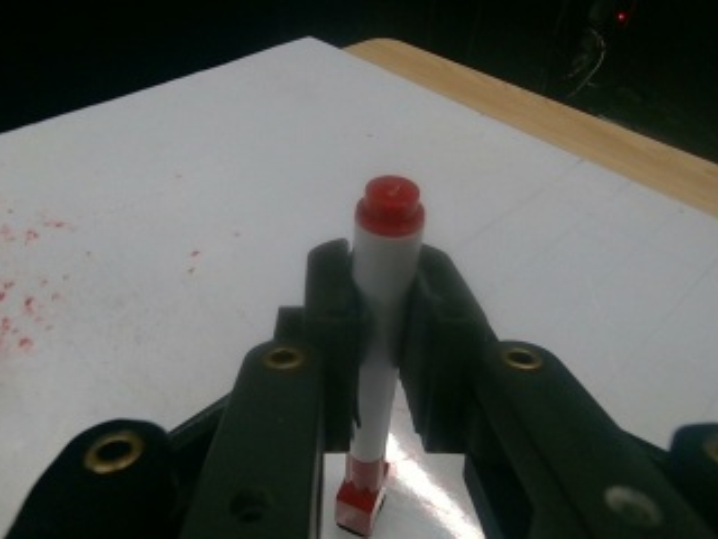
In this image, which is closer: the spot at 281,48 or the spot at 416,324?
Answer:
the spot at 416,324
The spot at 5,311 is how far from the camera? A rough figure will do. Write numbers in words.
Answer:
twenty-one centimetres
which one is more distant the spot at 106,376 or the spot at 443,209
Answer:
the spot at 443,209
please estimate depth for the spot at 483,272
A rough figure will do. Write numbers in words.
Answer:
twenty-four centimetres
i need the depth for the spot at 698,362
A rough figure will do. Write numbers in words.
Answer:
twenty-one centimetres
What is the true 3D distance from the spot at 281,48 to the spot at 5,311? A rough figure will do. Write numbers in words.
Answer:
thirty-two centimetres
